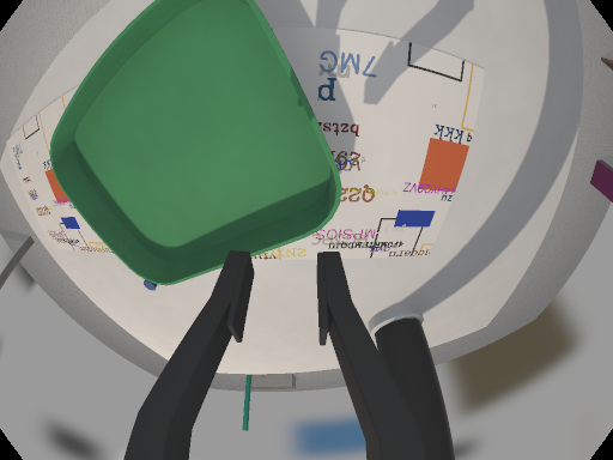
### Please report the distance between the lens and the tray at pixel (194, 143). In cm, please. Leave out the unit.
15.1

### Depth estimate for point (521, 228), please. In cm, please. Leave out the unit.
22.2

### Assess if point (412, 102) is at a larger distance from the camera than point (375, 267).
no

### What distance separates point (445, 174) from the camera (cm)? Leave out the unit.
17.5

